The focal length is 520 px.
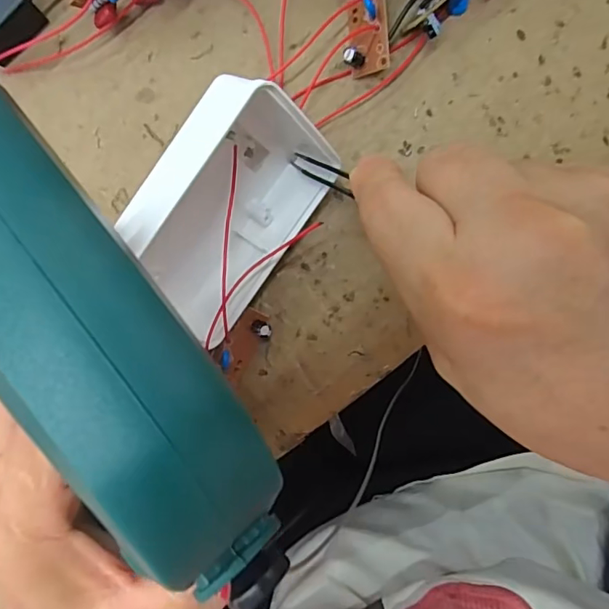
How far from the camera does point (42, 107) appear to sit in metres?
0.211

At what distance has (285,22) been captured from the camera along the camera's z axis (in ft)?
0.666

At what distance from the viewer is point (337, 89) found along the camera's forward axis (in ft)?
0.679

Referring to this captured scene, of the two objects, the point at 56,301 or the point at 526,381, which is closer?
the point at 56,301

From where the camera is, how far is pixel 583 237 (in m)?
0.117

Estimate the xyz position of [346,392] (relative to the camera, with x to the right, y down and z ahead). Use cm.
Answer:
(1.7, 3.6, 21.6)

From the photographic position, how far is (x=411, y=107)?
0.206m

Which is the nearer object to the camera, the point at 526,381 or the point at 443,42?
the point at 526,381

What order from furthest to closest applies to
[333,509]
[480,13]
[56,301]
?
[333,509]
[480,13]
[56,301]

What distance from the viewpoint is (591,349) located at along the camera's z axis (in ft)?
0.392

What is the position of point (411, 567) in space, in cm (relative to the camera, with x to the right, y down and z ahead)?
(6.0, 14.9, 30.1)

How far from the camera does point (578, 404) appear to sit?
0.125 m

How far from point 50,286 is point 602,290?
4.47 inches

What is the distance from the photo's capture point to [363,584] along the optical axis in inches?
11.92

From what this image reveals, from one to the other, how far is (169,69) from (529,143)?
0.149 meters

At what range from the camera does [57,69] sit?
0.693ft

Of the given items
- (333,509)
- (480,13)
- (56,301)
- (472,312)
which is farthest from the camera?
(333,509)

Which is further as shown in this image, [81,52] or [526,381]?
[81,52]

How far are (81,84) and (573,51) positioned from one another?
20.0 centimetres

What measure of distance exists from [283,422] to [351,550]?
144mm

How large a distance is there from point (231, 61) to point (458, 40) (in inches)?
3.60

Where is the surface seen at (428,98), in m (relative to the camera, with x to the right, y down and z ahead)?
(0.050, -0.083, 0.206)

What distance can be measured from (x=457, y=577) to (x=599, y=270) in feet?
0.657
